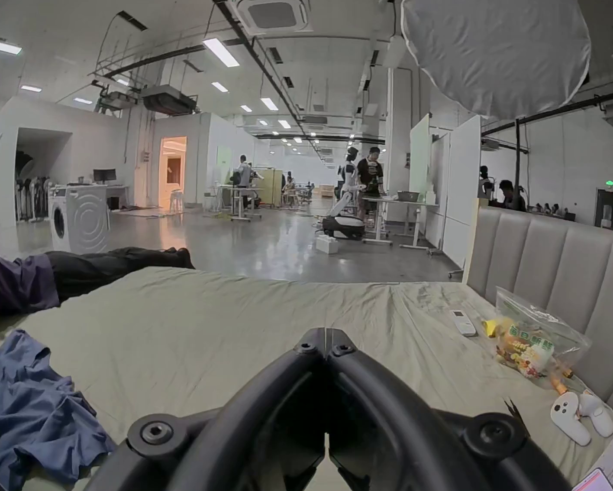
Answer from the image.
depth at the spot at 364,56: 518 cm.
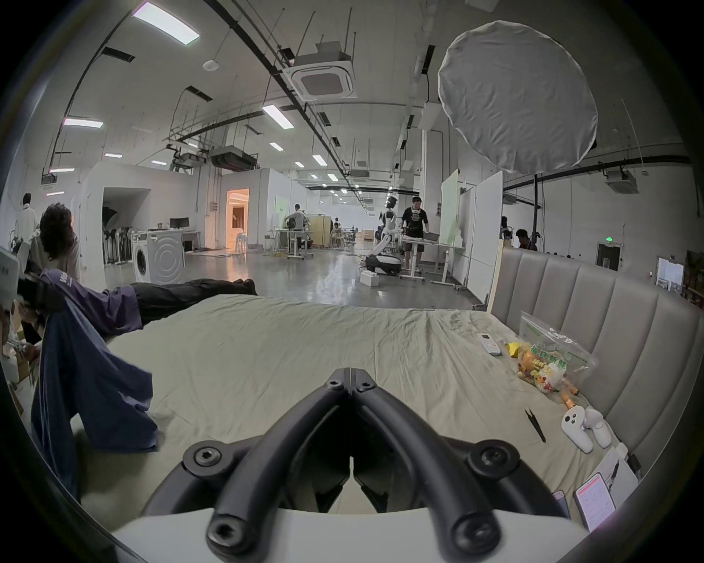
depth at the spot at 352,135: 624 cm.
